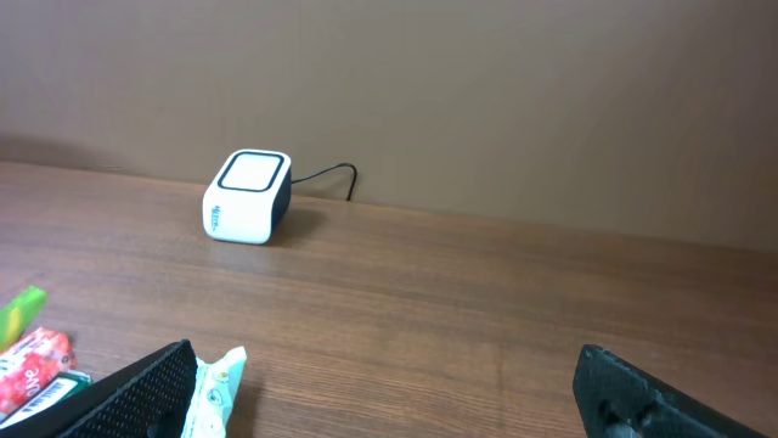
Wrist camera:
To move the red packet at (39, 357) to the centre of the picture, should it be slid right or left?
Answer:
right
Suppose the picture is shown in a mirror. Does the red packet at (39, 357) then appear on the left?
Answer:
no
